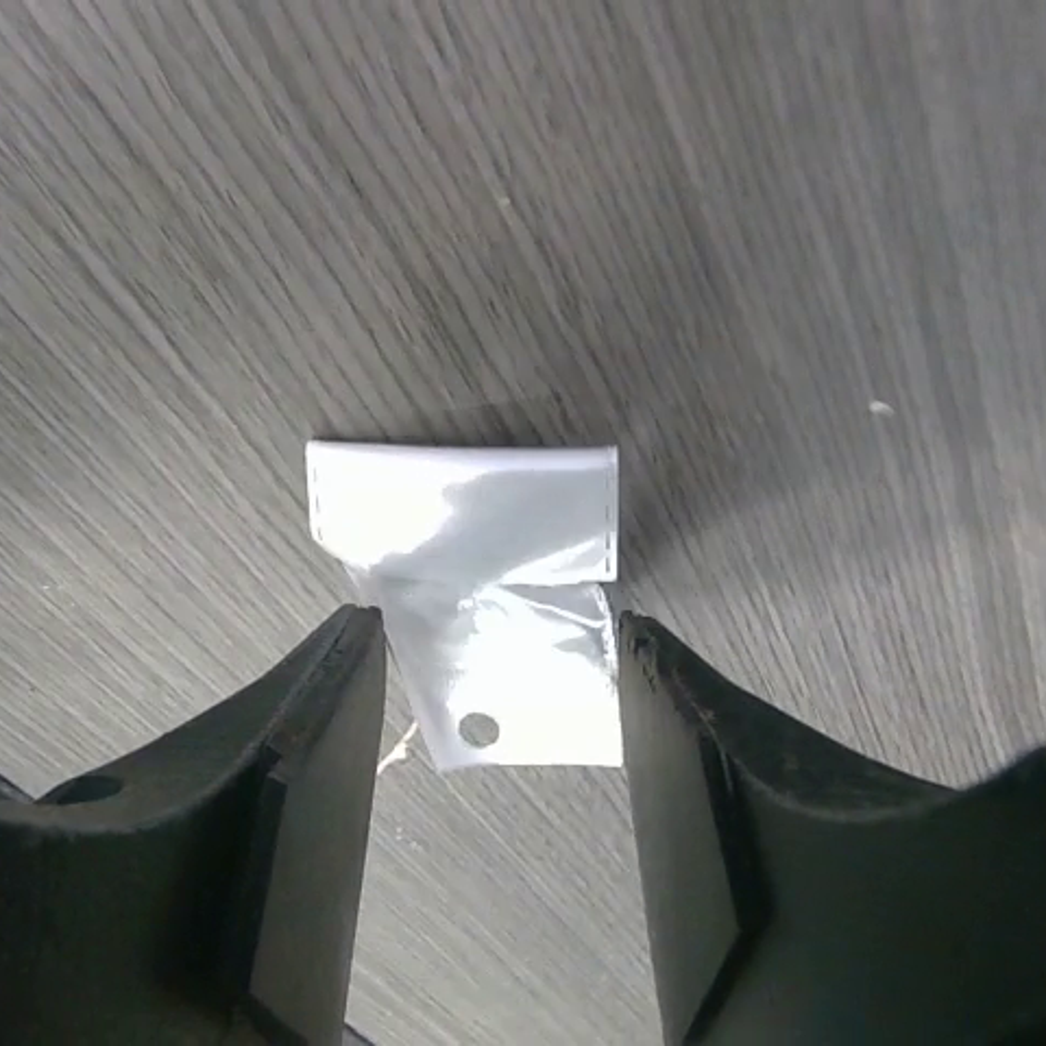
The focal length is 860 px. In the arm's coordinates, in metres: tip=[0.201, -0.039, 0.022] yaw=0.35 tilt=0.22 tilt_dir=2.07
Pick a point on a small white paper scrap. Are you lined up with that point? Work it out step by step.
Small white paper scrap: pixel (463, 513)
Where the gripper would land: (501, 591)
Error right in the picture ≈ -0.007 m
Error up in the picture ≈ 0.018 m
Picture right, in the arm's axes = (cos(yaw), sin(yaw)) = (cos(0.35), sin(0.35)) = (0.939, 0.343)
Picture up, in the arm's axes = (-sin(yaw), cos(yaw)) = (-0.343, 0.939)
Move = error right * picture right + error up * picture up = -0.007 * (0.939, 0.343) + 0.018 * (-0.343, 0.939) = (-0.013, 0.015) m
Goal = tip + move = (0.201, -0.039) + (-0.013, 0.015) = (0.188, -0.024) m
Length of the move = sqrt((-0.013)^2 + 0.015^2) = 0.01985 m
Lined up (within 0.02 m)? 0.01985 < 0.02, so yes
